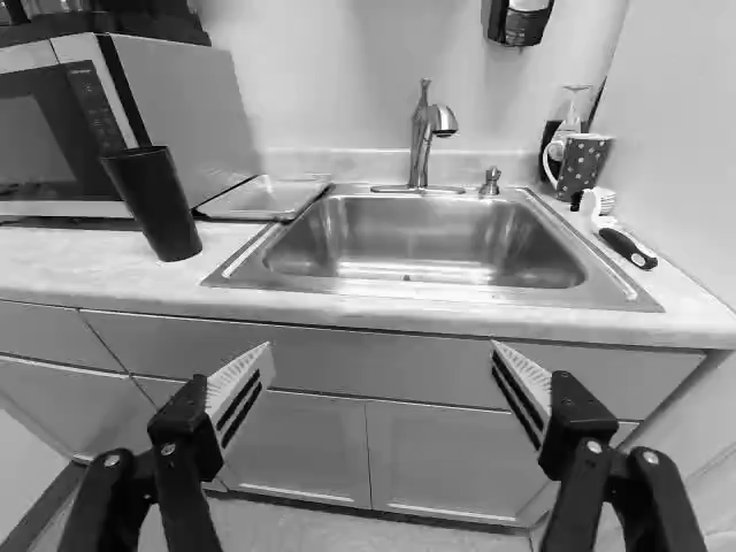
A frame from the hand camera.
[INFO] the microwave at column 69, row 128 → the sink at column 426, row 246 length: 0.730 meters.
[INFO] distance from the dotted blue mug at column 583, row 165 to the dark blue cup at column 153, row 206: 0.803 meters.
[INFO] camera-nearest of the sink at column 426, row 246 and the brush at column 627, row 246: The brush.
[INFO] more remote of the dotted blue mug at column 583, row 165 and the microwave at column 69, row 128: The dotted blue mug.
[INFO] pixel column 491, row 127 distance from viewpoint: 0.722 meters.
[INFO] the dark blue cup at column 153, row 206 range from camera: 0.390 meters.
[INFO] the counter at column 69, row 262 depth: 0.455 meters.
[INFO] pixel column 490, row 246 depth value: 0.709 meters.
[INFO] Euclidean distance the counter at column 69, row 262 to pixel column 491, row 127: 0.958 meters.
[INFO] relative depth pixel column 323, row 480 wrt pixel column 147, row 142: 0.195 meters.
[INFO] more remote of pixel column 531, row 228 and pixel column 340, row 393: Pixel column 531, row 228.
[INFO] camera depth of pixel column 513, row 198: 0.665 meters.
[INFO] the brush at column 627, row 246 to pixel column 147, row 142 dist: 0.800 meters.
